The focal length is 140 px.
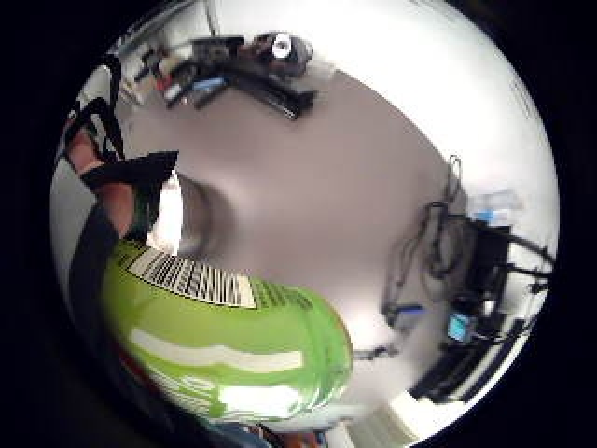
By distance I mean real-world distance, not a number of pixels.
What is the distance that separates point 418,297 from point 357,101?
0.456 metres

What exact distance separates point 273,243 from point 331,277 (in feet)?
0.345

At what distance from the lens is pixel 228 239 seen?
0.641 ft

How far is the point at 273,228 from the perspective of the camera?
0.673 feet

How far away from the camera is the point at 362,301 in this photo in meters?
0.214

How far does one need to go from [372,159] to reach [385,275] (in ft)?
0.710

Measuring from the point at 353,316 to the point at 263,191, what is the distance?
0.871ft

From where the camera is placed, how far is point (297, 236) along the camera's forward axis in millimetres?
209

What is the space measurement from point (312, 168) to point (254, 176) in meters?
0.092

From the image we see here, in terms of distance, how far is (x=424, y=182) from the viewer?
0.251m

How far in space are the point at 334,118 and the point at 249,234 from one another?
25.8 cm

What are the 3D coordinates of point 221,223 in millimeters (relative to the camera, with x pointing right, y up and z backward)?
(-126, -11, -198)

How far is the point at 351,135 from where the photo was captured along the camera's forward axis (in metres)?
0.234

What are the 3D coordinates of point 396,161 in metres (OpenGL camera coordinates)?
(0.193, 0.113, -0.246)

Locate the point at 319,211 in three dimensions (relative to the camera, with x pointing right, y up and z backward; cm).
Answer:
(2.6, 0.6, -21.6)

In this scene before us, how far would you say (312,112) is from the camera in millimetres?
229

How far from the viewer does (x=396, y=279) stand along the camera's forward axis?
0.736ft

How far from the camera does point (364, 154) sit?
235 mm
